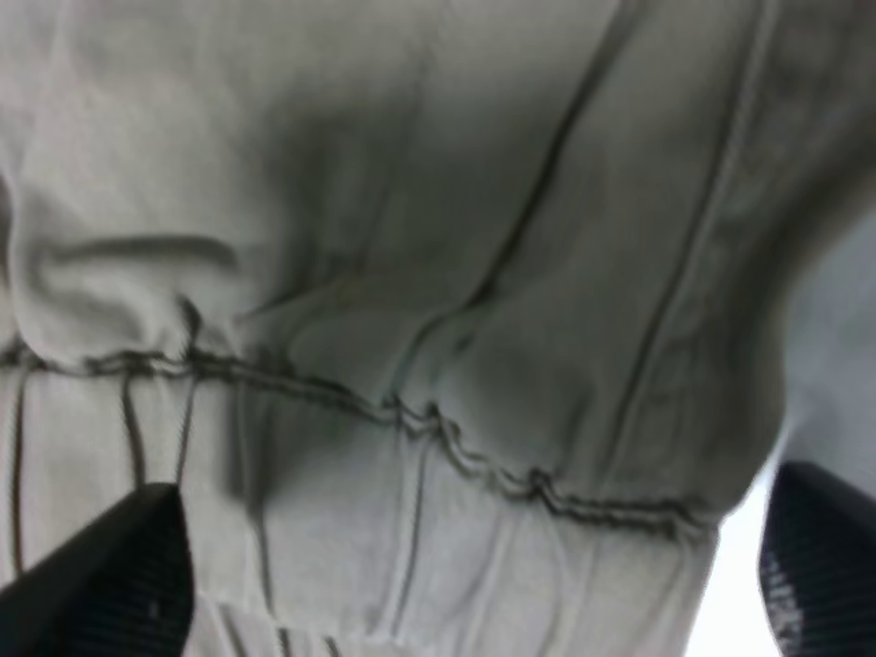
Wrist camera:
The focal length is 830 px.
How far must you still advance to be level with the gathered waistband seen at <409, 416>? Around 0.005 m forward.
